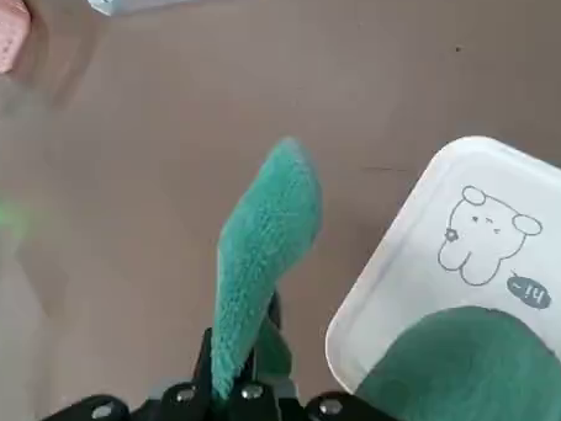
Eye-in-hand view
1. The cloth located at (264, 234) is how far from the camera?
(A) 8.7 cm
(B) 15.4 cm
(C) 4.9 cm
B
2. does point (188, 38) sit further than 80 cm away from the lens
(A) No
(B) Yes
A
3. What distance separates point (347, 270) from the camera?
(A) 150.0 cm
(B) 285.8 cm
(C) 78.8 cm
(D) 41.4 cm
D
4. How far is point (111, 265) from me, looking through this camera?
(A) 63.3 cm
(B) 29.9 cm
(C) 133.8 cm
A
